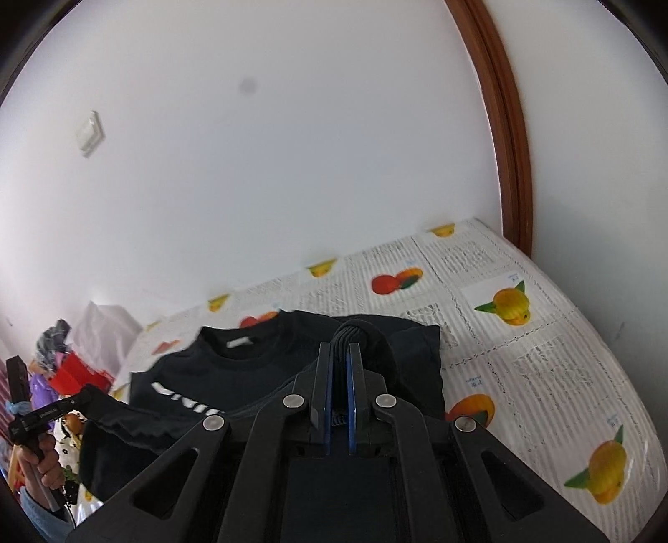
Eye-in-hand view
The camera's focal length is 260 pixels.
**I'd like to know which is nearer the camera: the spot at x=298, y=259 or the spot at x=394, y=266.**
The spot at x=394, y=266.

**Estimate the distance between the camera and the spot at x=325, y=305.**
Roughly 397 mm.

**Find the real distance, not the image one, between the spot at x=253, y=199 and the spot at x=298, y=259.**
Roughly 148 mm.

**Camera-to-spot at x=197, y=326 range?**
Roughly 480 mm.

